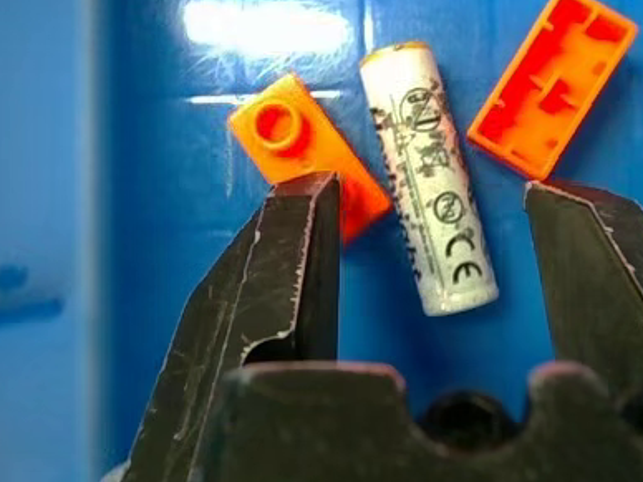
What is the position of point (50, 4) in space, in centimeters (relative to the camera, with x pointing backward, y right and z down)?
(-13.3, -5.4, -4.8)

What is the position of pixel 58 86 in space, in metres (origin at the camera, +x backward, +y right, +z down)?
(-0.133, -0.052, -0.031)

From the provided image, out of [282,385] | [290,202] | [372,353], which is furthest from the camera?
[372,353]

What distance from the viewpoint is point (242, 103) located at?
0.129 meters

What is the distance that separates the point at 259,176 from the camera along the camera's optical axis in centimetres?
12.9

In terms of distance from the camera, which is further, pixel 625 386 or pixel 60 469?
pixel 60 469

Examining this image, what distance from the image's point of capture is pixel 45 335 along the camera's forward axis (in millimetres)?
130

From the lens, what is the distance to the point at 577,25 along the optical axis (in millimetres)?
110

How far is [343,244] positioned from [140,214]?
40mm

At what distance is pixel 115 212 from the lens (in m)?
0.131

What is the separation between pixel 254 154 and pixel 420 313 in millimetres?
43

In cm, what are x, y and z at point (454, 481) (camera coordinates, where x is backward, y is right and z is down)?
(-5.2, 1.1, 1.9)

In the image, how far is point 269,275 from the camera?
0.075 metres

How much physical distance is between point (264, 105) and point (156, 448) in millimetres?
69

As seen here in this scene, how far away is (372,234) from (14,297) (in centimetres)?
6.9

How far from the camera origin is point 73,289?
13.0 cm

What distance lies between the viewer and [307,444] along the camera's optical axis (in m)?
0.056

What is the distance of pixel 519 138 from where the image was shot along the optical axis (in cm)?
11.4

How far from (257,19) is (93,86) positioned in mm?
35

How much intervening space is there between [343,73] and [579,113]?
0.045 metres

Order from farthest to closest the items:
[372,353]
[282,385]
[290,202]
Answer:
[372,353], [290,202], [282,385]

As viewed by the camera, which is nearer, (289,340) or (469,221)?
(289,340)

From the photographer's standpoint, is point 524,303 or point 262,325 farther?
point 524,303
